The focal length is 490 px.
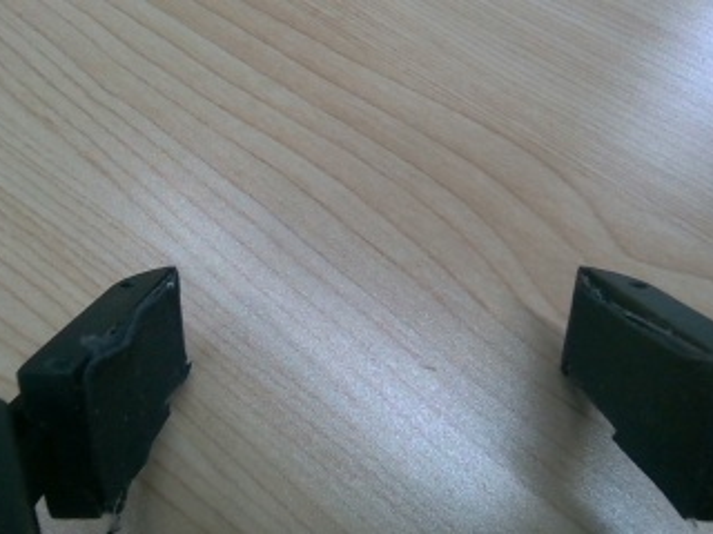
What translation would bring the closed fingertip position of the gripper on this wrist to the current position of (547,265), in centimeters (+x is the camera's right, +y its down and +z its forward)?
(4.2, -0.7, 0.5)

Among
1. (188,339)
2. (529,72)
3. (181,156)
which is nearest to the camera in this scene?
(188,339)

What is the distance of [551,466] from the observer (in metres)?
0.096

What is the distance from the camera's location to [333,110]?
13.9 centimetres

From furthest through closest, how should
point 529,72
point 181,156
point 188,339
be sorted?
point 529,72
point 181,156
point 188,339

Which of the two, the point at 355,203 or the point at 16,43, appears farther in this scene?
the point at 16,43

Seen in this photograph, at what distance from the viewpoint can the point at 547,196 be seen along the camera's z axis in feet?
0.419

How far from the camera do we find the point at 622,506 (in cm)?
9.4

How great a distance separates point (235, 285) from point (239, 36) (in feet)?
0.289

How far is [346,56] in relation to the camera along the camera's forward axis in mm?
149

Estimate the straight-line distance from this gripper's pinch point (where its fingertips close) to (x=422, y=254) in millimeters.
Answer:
16

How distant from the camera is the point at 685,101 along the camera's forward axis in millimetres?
146

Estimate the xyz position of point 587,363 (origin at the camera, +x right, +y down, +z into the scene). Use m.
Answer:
(0.039, 0.017, 0.084)

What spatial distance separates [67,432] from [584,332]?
80 mm

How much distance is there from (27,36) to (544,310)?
0.567 ft

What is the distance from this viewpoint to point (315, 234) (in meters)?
0.119

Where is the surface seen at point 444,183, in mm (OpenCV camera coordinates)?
(23, -22, 128)

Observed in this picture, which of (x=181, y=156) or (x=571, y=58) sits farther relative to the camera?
(x=571, y=58)

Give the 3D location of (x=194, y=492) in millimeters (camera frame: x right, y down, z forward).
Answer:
(-31, 43, 90)

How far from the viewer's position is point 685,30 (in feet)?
0.528

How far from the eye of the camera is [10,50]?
0.145 meters

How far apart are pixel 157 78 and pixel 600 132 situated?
0.129 metres

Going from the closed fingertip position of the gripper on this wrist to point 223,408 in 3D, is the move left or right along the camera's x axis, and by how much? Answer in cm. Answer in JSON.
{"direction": "left", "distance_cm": 3.1}

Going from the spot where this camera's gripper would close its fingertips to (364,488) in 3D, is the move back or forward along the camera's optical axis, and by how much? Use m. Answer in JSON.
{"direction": "back", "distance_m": 0.020}

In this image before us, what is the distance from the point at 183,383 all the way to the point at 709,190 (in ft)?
0.461

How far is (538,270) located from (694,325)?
50 mm

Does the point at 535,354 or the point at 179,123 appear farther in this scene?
the point at 179,123
